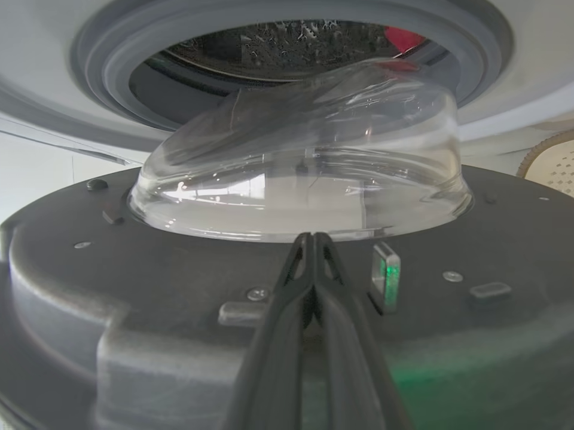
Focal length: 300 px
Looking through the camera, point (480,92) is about 24 cm away.
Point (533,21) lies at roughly 16 cm from the camera.
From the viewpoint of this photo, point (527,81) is 22 cm away.
